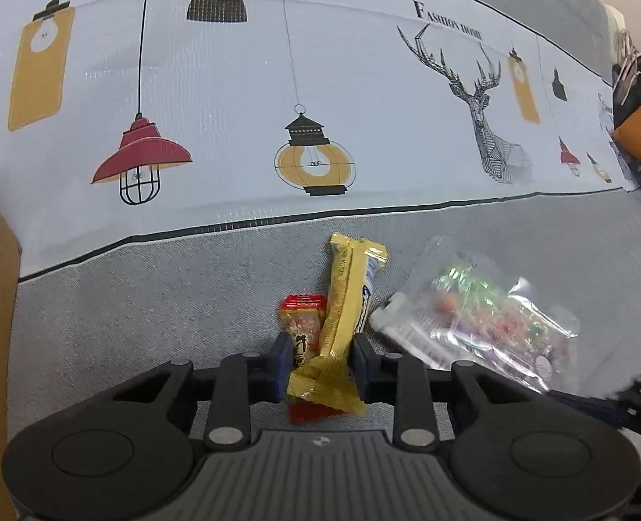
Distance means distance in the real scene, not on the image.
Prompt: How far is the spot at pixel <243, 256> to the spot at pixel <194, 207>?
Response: 52 mm

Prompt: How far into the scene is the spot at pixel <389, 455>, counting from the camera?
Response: 55 mm

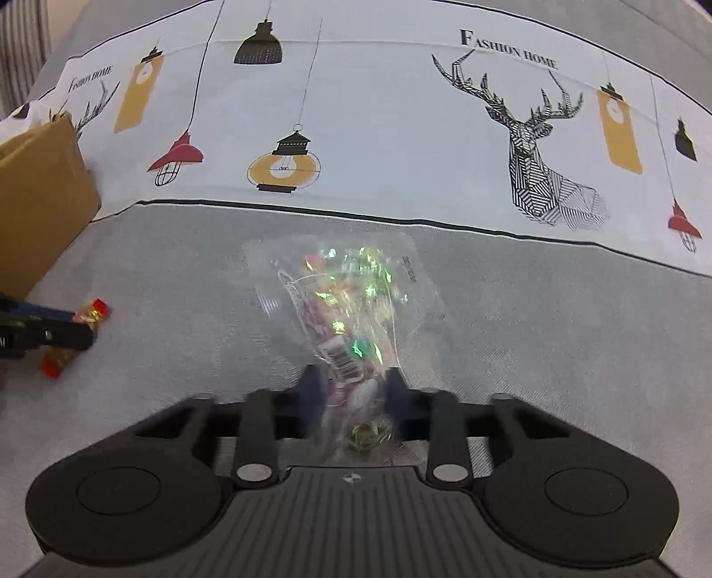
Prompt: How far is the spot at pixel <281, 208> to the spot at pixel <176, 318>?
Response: 125 mm

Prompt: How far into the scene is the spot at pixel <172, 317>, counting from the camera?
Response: 188 mm

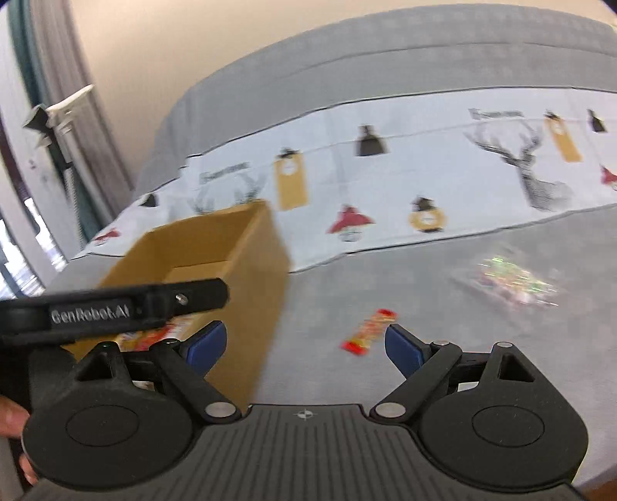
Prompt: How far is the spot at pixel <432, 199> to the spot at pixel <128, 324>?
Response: 480 mm

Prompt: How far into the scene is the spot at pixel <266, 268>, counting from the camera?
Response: 407 mm

